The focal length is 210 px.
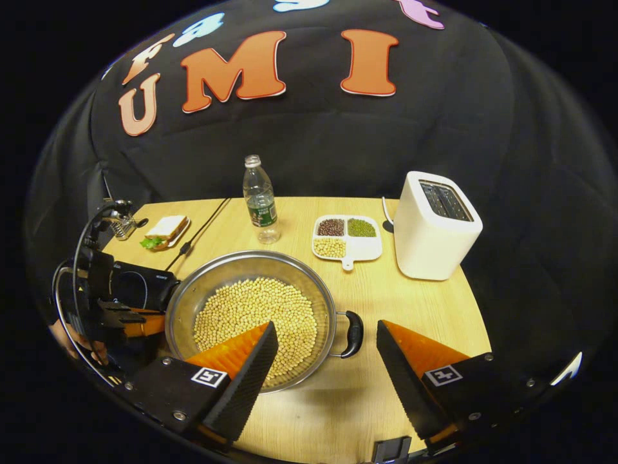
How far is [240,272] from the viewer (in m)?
0.37

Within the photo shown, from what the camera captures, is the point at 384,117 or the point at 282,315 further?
the point at 384,117

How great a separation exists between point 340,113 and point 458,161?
432mm

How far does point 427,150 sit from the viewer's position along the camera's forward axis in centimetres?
53.1

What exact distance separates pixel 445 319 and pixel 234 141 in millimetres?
763

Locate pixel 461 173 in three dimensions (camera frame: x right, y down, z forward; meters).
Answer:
(0.535, -0.244, 0.554)

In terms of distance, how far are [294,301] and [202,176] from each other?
2.003 ft

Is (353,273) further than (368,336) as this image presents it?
Yes

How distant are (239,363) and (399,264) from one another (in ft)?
1.22

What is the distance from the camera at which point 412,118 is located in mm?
465

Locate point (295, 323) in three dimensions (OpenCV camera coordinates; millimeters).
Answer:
(-25, 168, 303)

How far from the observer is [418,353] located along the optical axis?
0.276 feet

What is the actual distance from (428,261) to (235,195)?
661 millimetres

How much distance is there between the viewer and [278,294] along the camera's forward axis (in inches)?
13.91

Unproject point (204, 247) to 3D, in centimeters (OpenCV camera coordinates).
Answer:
(-26.5, 4.1, 47.3)

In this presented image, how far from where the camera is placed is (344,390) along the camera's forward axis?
0.702 ft

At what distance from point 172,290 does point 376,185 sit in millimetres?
664

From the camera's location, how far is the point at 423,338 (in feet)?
0.33

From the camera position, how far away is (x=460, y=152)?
1.644 feet

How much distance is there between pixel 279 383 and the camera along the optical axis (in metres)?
0.20

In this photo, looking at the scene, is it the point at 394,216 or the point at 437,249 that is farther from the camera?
the point at 394,216
